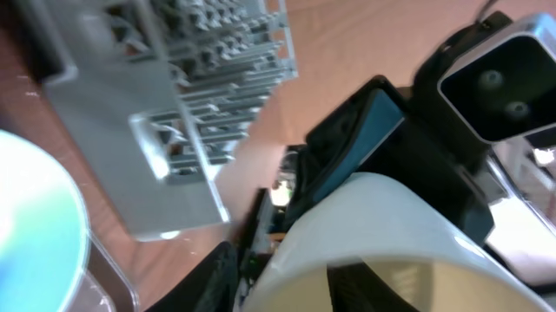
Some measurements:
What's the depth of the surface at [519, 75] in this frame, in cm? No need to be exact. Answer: 12
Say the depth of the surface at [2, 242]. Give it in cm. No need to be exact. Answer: 16
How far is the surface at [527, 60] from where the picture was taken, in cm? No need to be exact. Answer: 12
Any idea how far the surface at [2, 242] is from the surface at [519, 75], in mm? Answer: 284
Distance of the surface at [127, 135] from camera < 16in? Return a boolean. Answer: true
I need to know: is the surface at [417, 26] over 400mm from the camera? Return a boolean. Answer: true
